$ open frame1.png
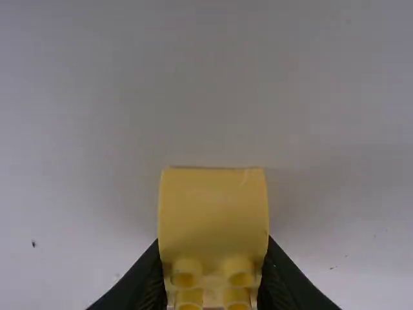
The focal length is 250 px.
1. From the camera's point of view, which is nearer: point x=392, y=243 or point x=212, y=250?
That would be point x=212, y=250.
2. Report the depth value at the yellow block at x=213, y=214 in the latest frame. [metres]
Roughly 0.073m.
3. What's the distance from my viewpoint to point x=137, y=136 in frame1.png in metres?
I'd say 0.076m.
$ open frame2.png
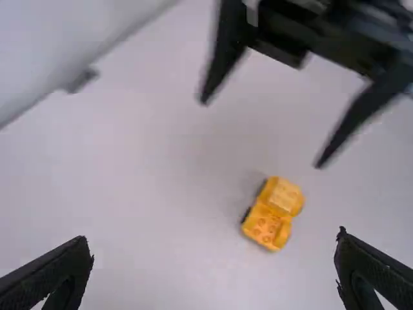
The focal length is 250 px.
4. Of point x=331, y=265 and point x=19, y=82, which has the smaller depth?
Going with point x=331, y=265.
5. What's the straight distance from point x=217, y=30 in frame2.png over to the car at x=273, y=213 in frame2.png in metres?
Looks like 0.241m.
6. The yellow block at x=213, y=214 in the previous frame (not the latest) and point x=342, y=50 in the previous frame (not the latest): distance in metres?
Close to 0.054m.
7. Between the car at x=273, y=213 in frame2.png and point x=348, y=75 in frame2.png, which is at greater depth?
Probably point x=348, y=75 in frame2.png.
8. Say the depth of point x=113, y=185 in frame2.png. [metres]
The camera is 0.349m from point x=113, y=185 in frame2.png.
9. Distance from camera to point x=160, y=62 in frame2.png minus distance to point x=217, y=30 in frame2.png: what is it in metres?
Point x=160, y=62 in frame2.png is 0.302m farther back.
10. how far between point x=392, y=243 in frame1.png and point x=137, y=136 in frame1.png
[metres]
About 0.110m, straight-line.
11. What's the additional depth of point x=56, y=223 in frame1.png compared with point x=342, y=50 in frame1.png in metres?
Roughly 0.039m farther from the camera.
